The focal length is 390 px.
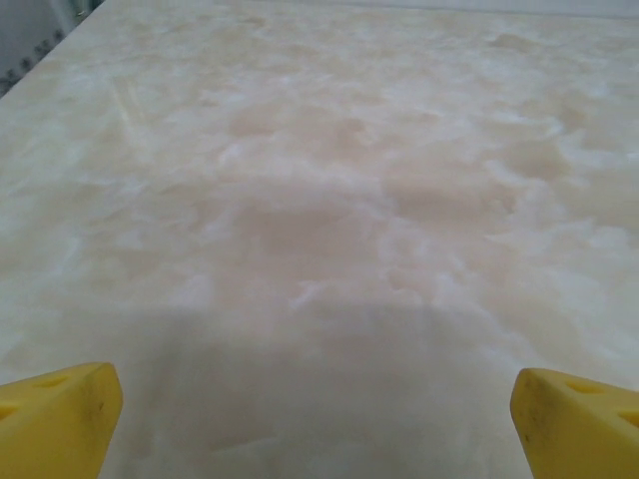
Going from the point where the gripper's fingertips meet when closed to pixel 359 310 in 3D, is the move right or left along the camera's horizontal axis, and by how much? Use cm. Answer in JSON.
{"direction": "right", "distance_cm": 1.9}

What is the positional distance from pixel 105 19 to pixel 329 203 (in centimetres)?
29.8

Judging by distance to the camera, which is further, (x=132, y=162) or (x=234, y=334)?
(x=132, y=162)

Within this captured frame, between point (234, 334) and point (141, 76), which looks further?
point (141, 76)

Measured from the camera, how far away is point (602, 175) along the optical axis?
221 millimetres

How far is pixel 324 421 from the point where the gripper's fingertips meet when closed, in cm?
5.8

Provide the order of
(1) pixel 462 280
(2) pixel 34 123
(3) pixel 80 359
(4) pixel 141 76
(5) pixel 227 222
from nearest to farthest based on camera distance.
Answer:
(3) pixel 80 359 < (1) pixel 462 280 < (5) pixel 227 222 < (2) pixel 34 123 < (4) pixel 141 76

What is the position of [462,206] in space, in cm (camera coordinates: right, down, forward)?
(7.9, -1.9, 20.7)

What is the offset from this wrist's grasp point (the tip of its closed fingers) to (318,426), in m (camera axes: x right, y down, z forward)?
(0.001, 0.032, 0.048)

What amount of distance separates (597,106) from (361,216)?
0.19 meters

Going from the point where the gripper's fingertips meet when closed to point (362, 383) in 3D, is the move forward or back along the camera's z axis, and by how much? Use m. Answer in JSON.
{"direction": "forward", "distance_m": 0.057}

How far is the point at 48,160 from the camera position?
0.23 m

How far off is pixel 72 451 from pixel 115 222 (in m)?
0.14

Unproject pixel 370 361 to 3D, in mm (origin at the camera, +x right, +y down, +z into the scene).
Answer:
(23, 47, 156)

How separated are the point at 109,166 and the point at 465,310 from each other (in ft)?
0.68

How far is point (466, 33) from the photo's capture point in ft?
1.07

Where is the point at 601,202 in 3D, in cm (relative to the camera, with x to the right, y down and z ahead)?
(15.5, -2.2, 20.8)

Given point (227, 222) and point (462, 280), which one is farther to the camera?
point (227, 222)

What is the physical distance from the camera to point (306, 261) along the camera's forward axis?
0.608ft

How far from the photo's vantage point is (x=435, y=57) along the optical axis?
302 millimetres

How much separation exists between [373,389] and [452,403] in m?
0.03

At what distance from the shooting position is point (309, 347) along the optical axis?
0.16m

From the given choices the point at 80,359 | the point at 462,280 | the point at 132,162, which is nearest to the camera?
the point at 80,359

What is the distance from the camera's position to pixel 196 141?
24.0cm

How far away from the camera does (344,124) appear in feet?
0.82

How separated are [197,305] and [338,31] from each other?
0.882ft

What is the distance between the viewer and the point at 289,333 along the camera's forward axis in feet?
0.54
